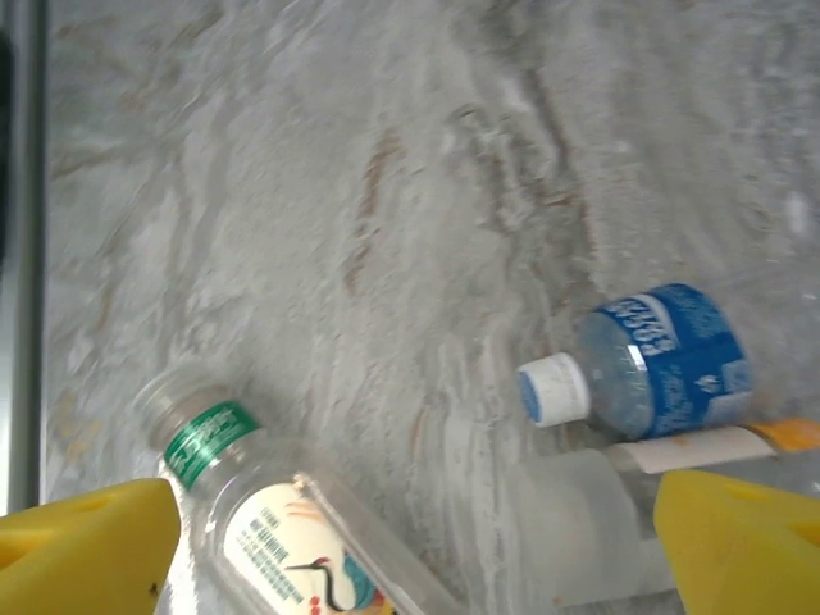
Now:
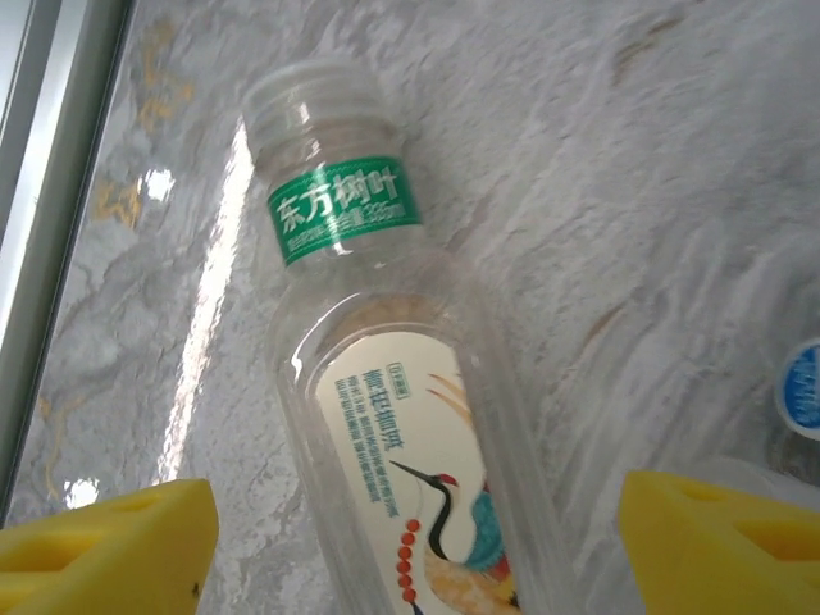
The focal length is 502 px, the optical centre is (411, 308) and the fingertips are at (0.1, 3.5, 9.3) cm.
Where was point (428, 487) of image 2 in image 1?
[313, 571]
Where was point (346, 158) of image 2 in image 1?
[200, 412]
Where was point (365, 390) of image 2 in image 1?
[254, 533]
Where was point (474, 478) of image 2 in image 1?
[337, 550]
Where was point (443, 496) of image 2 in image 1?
[324, 572]
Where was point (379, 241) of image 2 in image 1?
[235, 448]
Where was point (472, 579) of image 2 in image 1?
[364, 613]
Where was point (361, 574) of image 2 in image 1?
out of view
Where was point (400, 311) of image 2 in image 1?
[257, 479]
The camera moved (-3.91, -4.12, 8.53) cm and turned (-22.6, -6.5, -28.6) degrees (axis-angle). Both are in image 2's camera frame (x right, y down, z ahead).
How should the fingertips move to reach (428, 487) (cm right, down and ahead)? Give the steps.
Match in image 1: (313, 571)
Lens distortion: small
Without the rotation = (313, 571) rotated by (22.6, 6.5, 28.6) degrees = (321, 302)
Disparity in y = 302 − 487 = -185 px
Pixels from centre = 302 − 308 = -6 px
Depth = (focal length × move down − pixels from centre × move ahead) ÷ disparity = (502 × (-4.12) − (-6) × 8.53) ÷ (-185) = (-2068.24 − (-51.18)) ÷ (-185) = -2017.06 ÷ (-185) = 10.9 cm
Right of the camera = (x − centre x) × depth ÷ focal length = (428 − 411) × 10.9 ÷ 502 = 0.4 cm
Down from the camera = (y − centre y) × depth ÷ focal length = (487 − 308) × 10.9 ÷ 502 = 3.9 cm
Offset = (right, down, depth) − fingertips = (0.4, 3.9, 10.9) − (0.1, 3.5, 9.3) = (0.3, 0.4, 1.6) cm
Between the fingers? maybe
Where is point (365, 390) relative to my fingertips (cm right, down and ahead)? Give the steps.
Match in image 1: (254, 533)
Lens distortion: small
Without the rotation = (254, 533) rotated by (22.6, 6.5, 28.6) degrees = (287, 248)
Disparity in y = 248 − 390 = -142 px
Pixels from centre = 248 − 308 = -60 px
Depth = (focal length × move down − pixels from centre × move ahead) ÷ disparity = (502 × (-4.12) − (-60) × 8.53) ÷ (-142) = (-2068.24 − (-511.8)) ÷ (-142) = -1556.44 ÷ (-142) = 11.0 cm
Right of the camera = (x − centre x) × depth ÷ focal length = (365 − 411) × 11.0 ÷ 502 = -1.0 cm
Down from the camera = (y − centre y) × depth ÷ focal length = (390 − 308) × 11.0 ÷ 502 = 1.8 cm
Offset = (right, down, depth) − fingertips = (-1.0, 1.8, 11.0) − (0.1, 3.5, 9.3) = (-1.1, -1.7, 1.7) cm
Between the fingers? no
